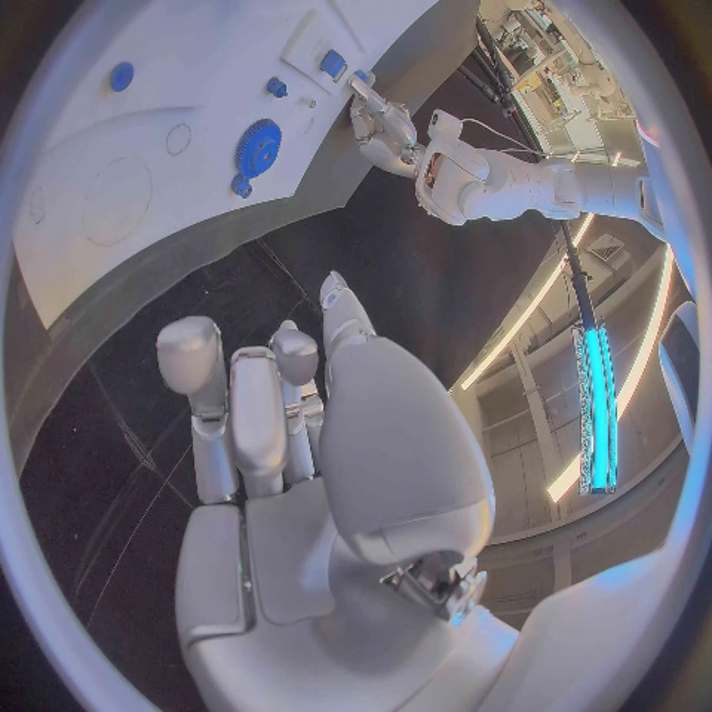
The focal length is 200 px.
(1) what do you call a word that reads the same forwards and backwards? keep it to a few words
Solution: a palindrome
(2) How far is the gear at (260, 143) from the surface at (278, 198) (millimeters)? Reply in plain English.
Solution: distance from the gear at (260, 143) to the surface at (278, 198) is roughly 146 millimetres
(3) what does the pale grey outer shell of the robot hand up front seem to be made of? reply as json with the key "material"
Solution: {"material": "plastic"}
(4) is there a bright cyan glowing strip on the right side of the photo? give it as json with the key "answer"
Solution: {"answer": "yes"}
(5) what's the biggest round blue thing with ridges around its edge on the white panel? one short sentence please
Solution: it's a blue gear.
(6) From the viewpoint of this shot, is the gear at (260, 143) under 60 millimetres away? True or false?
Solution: False
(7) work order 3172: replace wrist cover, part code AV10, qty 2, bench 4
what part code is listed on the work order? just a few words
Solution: part code AV10
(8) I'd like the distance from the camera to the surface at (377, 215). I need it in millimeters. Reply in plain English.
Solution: In this image, the depth of the surface at (377, 215) is roughly 866 millimetres.
